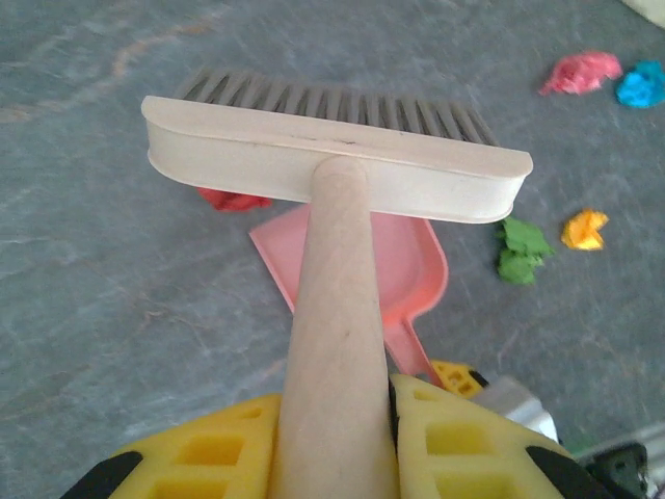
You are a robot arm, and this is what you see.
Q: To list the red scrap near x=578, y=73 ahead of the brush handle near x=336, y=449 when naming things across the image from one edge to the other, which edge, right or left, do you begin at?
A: right
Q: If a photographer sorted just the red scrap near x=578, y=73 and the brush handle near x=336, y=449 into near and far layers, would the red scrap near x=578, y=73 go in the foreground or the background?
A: the background
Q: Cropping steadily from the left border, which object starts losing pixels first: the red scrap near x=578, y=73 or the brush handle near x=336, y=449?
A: the brush handle
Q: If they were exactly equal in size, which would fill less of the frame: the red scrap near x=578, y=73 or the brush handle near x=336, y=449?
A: the red scrap
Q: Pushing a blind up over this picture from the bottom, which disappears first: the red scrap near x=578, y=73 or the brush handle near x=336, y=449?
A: the brush handle
